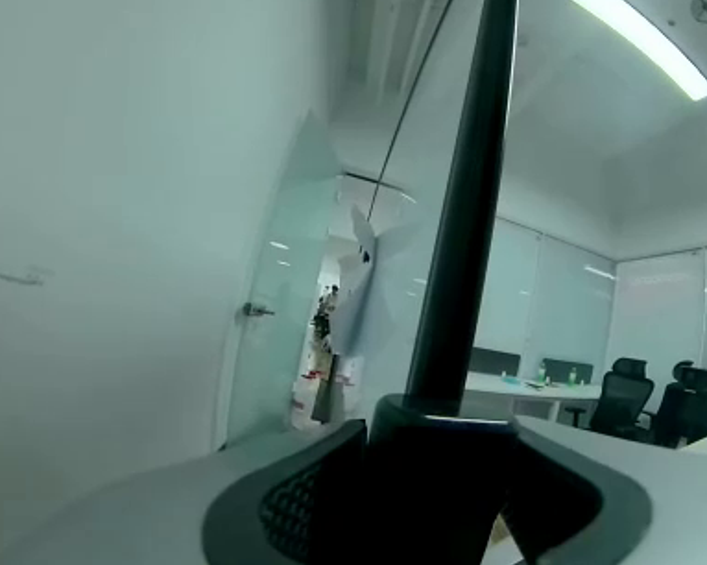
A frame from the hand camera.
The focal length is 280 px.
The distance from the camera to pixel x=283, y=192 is 1.70 m.
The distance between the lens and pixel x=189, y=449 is 1.18 m.
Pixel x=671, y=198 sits 1.58 m from the camera.
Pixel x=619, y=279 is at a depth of 2.16 m.
